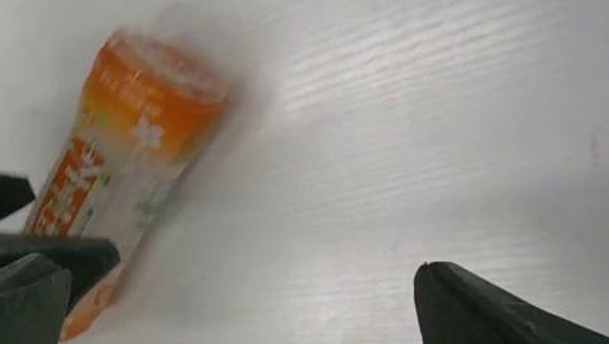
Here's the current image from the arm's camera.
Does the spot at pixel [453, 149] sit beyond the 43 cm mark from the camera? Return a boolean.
false
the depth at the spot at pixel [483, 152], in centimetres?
27.7 cm
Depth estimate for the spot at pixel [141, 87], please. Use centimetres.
26.7 cm
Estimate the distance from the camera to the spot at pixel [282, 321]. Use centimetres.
32.5 cm
